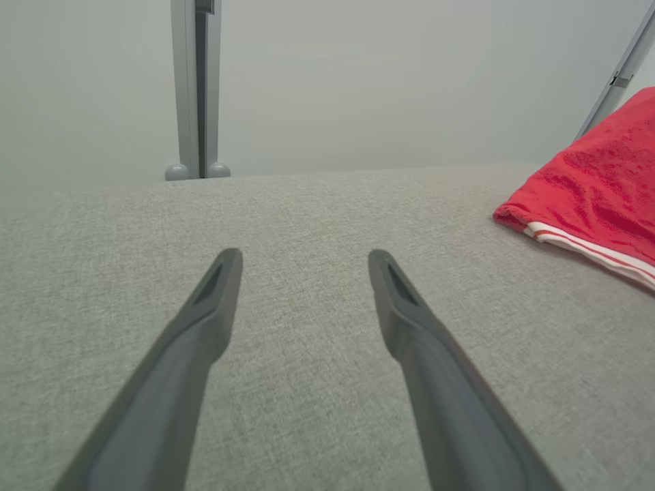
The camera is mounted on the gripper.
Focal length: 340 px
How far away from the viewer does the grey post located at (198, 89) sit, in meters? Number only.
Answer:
0.519
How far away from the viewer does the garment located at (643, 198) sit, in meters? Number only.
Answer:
0.271
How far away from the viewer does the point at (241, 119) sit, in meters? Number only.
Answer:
0.561
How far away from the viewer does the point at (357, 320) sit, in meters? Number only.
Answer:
0.174
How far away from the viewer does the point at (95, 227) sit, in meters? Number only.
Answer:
0.203
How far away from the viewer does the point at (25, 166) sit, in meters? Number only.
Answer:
0.456
